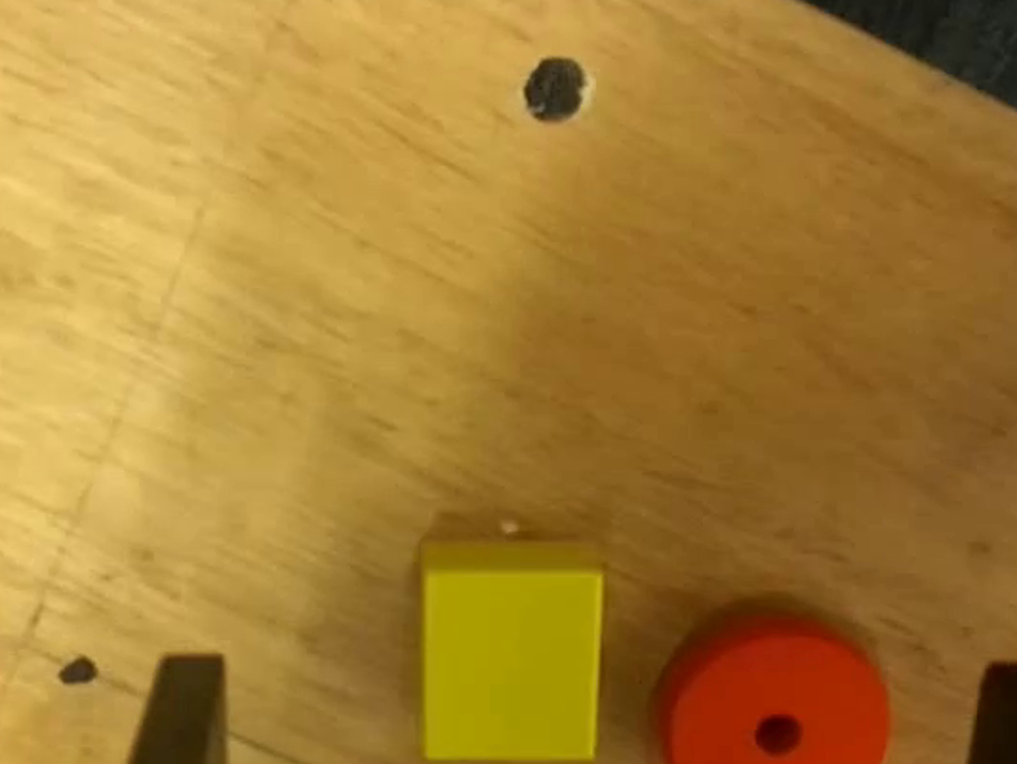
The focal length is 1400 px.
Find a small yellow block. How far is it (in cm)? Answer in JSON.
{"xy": [511, 589], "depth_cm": 21.2}
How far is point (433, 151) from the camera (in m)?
0.208
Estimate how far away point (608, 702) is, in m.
0.234
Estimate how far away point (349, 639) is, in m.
0.233
